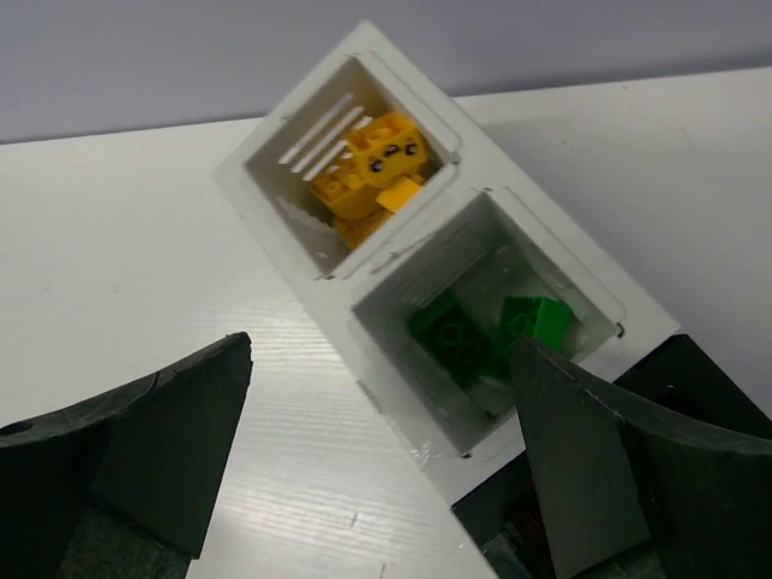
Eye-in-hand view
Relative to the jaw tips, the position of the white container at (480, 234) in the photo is higher.
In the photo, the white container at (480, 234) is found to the right of the gripper.
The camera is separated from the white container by 23.4 cm.
